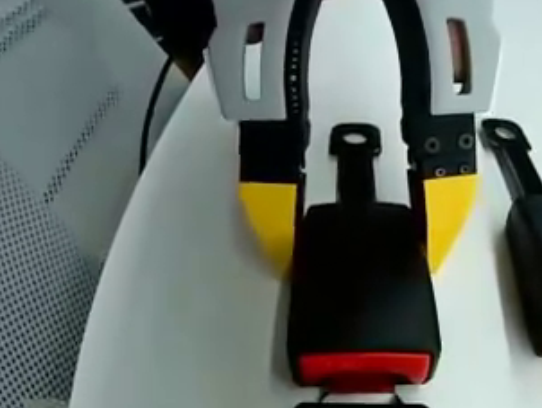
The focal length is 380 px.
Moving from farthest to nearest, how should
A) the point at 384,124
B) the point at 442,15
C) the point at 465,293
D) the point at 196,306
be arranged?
1. the point at 384,124
2. the point at 196,306
3. the point at 465,293
4. the point at 442,15

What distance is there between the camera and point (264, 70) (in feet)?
0.42

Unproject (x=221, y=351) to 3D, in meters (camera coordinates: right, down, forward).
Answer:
(-0.023, 0.061, 0.154)

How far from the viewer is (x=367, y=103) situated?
0.26 meters

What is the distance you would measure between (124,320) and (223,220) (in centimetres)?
7.3

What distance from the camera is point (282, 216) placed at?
0.15 metres

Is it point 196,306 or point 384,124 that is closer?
point 196,306

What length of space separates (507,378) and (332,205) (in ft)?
0.35

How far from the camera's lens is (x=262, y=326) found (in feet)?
0.52

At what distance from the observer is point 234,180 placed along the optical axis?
222 millimetres

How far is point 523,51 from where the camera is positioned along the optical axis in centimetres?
30.8

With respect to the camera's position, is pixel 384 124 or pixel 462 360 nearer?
pixel 462 360

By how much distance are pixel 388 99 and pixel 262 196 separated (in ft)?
0.51

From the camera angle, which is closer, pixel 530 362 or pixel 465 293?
pixel 530 362

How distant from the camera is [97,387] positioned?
0.503 ft

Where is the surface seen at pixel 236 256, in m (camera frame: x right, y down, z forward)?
(-0.017, 0.025, 0.186)

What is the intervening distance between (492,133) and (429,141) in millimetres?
109

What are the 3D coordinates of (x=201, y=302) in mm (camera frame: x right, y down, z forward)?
(-33, 44, 172)

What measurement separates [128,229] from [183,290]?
0.06m

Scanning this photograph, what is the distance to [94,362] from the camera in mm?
162

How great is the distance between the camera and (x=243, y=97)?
0.13 metres

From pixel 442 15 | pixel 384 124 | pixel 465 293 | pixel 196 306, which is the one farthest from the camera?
pixel 384 124

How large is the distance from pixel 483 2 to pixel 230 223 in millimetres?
155
